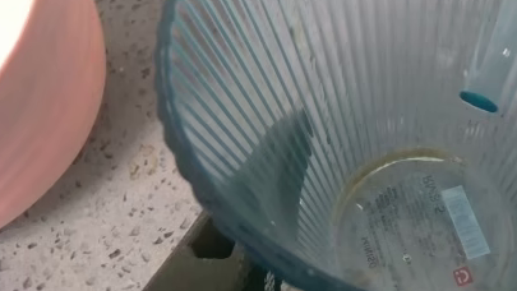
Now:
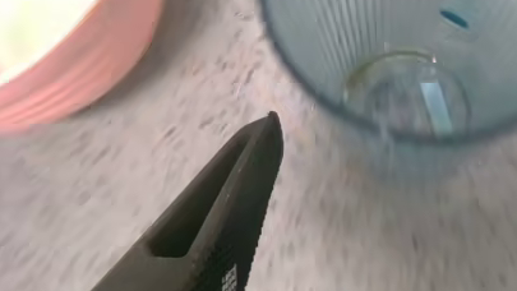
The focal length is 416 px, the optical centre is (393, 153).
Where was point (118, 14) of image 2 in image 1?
[20, 120]
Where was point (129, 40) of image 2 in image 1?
[47, 147]
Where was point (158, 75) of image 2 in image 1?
[103, 178]
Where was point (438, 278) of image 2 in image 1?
out of view
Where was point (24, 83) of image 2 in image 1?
out of view
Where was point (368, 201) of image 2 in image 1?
out of view
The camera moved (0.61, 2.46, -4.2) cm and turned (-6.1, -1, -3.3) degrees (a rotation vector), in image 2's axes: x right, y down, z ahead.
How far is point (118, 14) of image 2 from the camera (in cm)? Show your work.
Same point in image 1: (20, 120)
Lens distortion: too large to triangulate
Depth: about 14.6 cm
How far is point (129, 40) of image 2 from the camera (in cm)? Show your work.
Same point in image 1: (47, 147)
Lens distortion: too large to triangulate
Depth: about 16.2 cm
